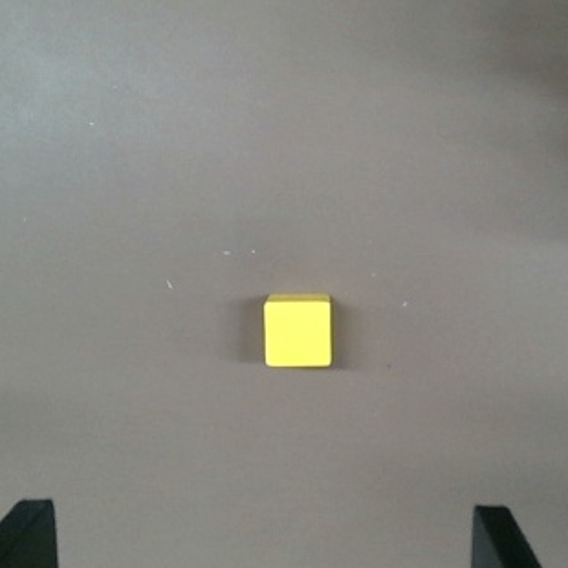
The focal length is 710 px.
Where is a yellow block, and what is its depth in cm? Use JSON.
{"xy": [299, 334], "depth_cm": 53.8}
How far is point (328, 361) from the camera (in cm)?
53.7
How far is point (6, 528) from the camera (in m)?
0.133
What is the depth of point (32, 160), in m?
0.572
